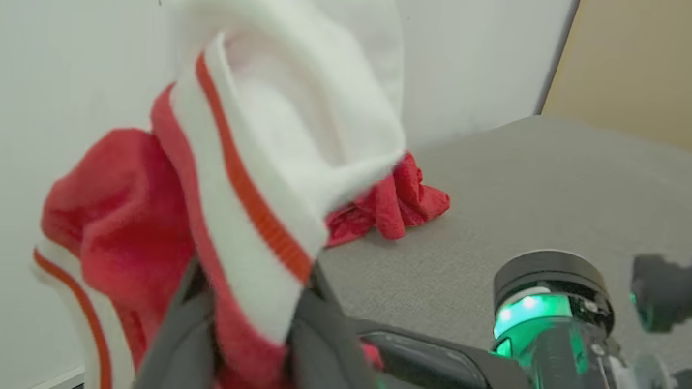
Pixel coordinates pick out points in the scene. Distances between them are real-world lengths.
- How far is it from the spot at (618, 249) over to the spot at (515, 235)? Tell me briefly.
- The distance is about 124 mm.
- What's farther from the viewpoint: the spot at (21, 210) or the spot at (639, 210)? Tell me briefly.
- The farther one is the spot at (639, 210).
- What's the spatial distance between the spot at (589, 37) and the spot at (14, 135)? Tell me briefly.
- Looks like 1180 mm.
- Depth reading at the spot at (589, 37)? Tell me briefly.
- The camera is 1170 mm from the spot at (589, 37).
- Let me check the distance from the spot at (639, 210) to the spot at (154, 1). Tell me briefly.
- Just about 742 mm.
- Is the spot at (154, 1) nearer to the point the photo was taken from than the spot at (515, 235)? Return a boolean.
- True
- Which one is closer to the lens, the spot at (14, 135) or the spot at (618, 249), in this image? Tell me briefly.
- The spot at (14, 135) is closer to the camera.
